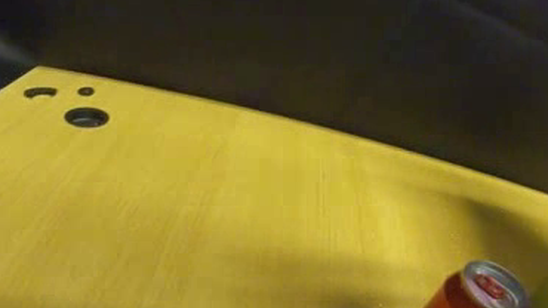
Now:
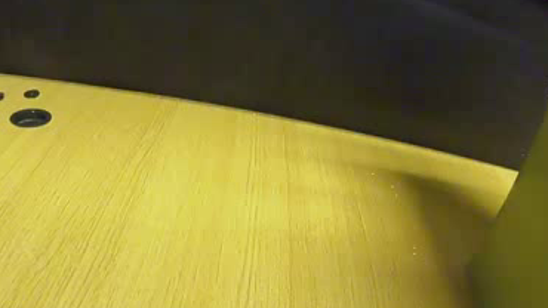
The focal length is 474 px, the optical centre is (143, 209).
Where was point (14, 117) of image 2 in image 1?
[68, 115]
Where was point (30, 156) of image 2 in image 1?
[86, 157]
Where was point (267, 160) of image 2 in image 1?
[334, 179]
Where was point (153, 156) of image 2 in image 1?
[218, 167]
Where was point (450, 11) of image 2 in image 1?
[526, 38]
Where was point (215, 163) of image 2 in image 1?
[282, 179]
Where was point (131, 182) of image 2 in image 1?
[196, 195]
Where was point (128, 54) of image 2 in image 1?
[194, 56]
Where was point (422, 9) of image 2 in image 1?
[500, 34]
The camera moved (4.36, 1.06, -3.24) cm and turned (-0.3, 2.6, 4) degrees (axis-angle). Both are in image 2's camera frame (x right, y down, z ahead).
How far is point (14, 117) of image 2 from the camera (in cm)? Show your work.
In image 1: (68, 115)
Lens distortion: too large to triangulate
Depth by eye ≈ 61.0 cm
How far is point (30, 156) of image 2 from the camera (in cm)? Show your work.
In image 1: (86, 157)
Lens distortion: too large to triangulate
Depth by eye ≈ 52.8 cm
